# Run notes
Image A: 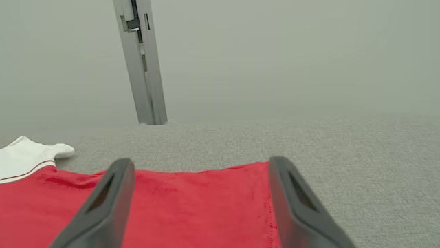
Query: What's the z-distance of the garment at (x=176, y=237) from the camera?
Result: about 29.4 centimetres
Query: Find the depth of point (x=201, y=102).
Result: about 83.1 centimetres
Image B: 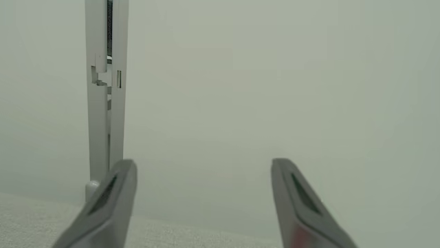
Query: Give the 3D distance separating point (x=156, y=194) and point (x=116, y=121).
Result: about 18.8 centimetres
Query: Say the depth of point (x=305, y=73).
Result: about 63.9 centimetres
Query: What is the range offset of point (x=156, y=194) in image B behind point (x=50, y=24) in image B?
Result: about 11.2 centimetres
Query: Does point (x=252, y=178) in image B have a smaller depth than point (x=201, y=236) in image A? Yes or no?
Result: no
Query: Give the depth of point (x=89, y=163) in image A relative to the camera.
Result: about 42.0 centimetres
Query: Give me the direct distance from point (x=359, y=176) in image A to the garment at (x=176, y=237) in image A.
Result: about 20.7 centimetres
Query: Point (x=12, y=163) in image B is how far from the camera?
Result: about 74.6 centimetres
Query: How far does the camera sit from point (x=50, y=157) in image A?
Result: about 40.9 centimetres
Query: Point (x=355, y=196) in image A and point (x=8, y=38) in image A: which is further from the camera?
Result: point (x=8, y=38) in image A
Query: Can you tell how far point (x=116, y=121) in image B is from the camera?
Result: about 69.4 centimetres
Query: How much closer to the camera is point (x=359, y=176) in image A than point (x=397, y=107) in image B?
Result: 27.7 centimetres
